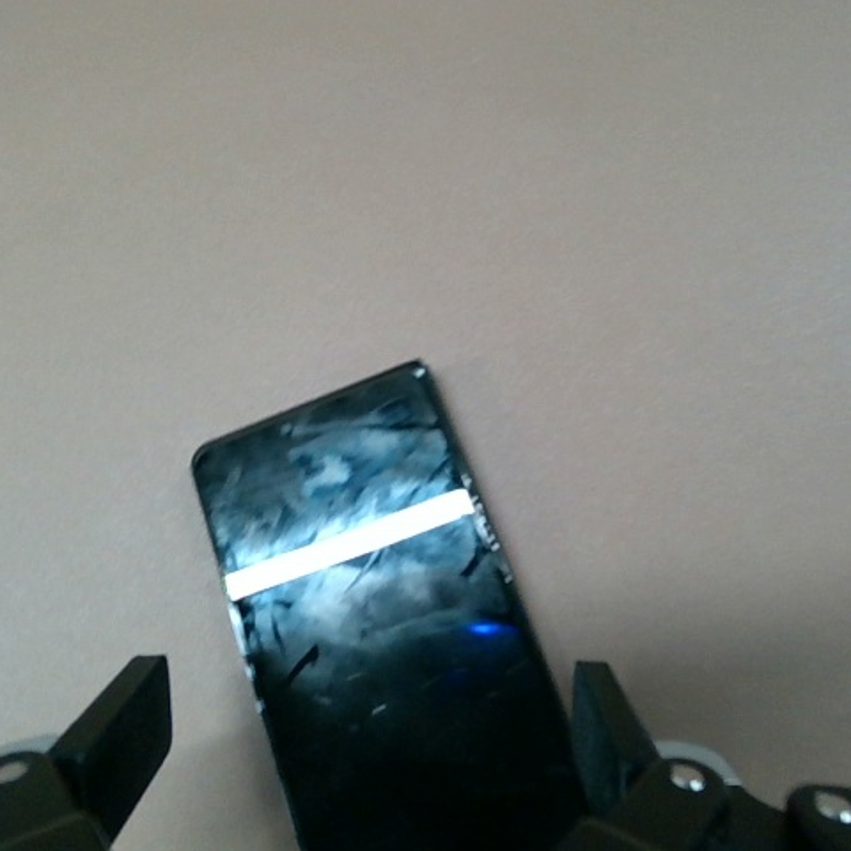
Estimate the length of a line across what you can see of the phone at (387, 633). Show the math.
True size ≈ 7.3 cm
Edge pixels: (250, 676), (516, 594)
Size in pixels = √((516 − 250)² + (676 − 594)²) = 278 px
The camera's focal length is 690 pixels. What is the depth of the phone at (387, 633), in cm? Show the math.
Depth = focal length × true size / size in pixels = 690 × 7.3 / 278 = 18.1 cm
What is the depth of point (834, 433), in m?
0.188
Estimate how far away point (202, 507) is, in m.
0.190
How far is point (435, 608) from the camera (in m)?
0.178
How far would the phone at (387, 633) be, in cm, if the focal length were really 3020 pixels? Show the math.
Depth = focal length × true size / size in pixels = 3020 × 7.3 / 278 = 79.3 cm
